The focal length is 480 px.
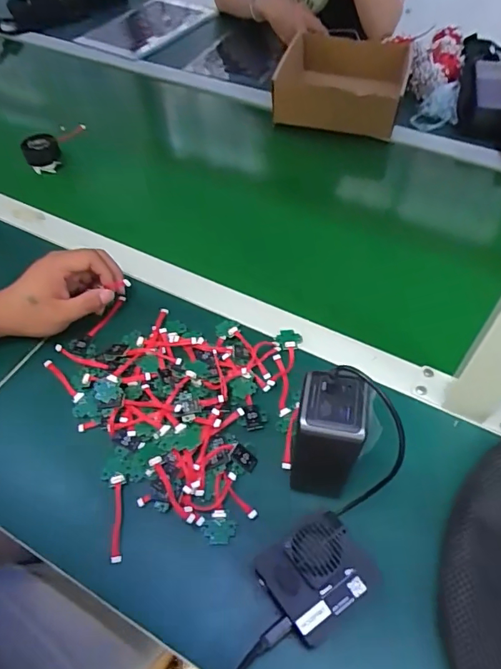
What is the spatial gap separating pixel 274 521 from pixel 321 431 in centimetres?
12.6

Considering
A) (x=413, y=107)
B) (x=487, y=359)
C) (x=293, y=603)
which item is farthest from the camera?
(x=413, y=107)

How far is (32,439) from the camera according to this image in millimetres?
753

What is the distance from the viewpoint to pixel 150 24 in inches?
41.95

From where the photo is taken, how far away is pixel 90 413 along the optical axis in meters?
0.48

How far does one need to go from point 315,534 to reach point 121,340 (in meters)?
0.29

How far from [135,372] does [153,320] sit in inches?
3.00

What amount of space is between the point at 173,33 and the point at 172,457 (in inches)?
38.06

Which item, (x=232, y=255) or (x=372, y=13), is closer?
(x=372, y=13)

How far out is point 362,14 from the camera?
3.194 ft

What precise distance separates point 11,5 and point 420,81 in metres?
0.90

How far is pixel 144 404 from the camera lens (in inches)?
18.56

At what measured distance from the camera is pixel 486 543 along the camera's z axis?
1.248 feet

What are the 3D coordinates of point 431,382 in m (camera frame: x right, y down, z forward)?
(0.189, 0.051, 0.498)

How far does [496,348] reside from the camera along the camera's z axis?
386 mm

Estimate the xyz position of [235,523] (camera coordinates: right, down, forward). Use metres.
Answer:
(-0.013, 0.164, 0.414)

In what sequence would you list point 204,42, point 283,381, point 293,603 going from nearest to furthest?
point 293,603
point 283,381
point 204,42

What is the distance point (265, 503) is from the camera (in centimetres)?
42.5

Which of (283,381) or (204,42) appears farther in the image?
(204,42)

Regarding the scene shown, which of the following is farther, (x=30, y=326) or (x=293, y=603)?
(x=30, y=326)

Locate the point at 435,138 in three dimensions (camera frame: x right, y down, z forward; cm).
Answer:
(30.4, -32.3, 78.7)

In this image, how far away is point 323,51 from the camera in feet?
2.85

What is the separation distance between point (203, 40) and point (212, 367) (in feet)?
2.81
